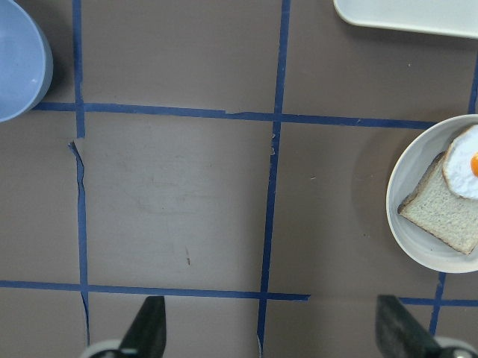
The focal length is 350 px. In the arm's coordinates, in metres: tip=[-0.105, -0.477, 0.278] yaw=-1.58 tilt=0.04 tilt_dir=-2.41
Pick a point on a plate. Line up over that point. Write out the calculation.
Plate: pixel (422, 246)
Where the gripper would land: (246, 194)
Gap right in the image ≈ 0.228 m
Gap up in the image ≈ -0.074 m
Image right, in the arm's axes = (cos(yaw), sin(yaw)) = (cos(-1.58), sin(-1.58)) = (-0.009, -1.000)
Image up, in the arm's axes = (-sin(yaw), cos(yaw)) = (1.000, -0.009)
Move = gap right × image right + gap up × image up = 0.228 × (-0.009, -1.000) + (-0.074) × (1.000, -0.009) = (-0.076, -0.227) m
New position = tip + move = (-0.105, -0.477) + (-0.076, -0.227) = (-0.181, -0.704) m
Length of the move = √((-0.076)² + (-0.227)²) = 0.239 m
Lined up before the move (within 0.02 m)? 0.239 ≥ 0.02, so no
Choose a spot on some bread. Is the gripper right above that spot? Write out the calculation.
Bread: pixel (444, 214)
Where the gripper would land: (246, 194)
Gap right in the image ≈ 0.246 m
Gap up in the image ≈ -0.029 m
Image right, in the arm's axes = (cos(yaw), sin(yaw)) = (cos(-1.58), sin(-1.58)) = (-0.009, -1.000)
Image up, in the arm's axes = (-sin(yaw), cos(yaw)) = (1.000, -0.009)
Move = gap right × image right + gap up × image up = 0.246 × (-0.009, -1.000) + (-0.029) × (1.000, -0.009) = (-0.031, -0.246) m
New position = tip + move = (-0.105, -0.477) + (-0.031, -0.246) = (-0.136, -0.723) m
Length of the move = √((-0.031)² + (-0.246)²) = 0.248 m
Lined up (within 0.02 m)? 0.248 ≥ 0.02, so no
